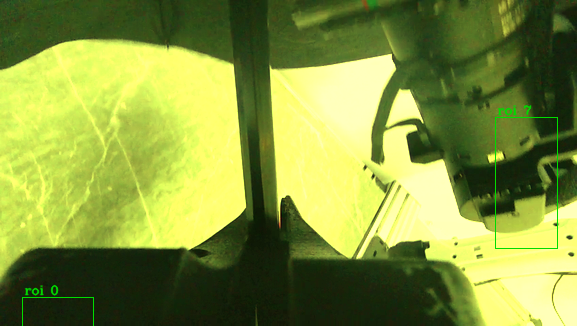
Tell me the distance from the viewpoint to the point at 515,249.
It's 346 mm away.
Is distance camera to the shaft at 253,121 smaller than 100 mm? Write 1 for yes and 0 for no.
1
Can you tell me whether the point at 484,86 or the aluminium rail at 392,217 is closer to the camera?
Pretty sure it's the point at 484,86.
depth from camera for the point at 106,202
It's roughly 377 mm from the lens.
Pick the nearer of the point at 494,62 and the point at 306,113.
Looks like the point at 494,62.
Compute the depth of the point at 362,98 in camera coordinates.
661 mm, roughly.
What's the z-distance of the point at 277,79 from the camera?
The depth is 684 mm.
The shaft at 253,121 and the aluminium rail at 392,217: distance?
They're about 637 mm apart.
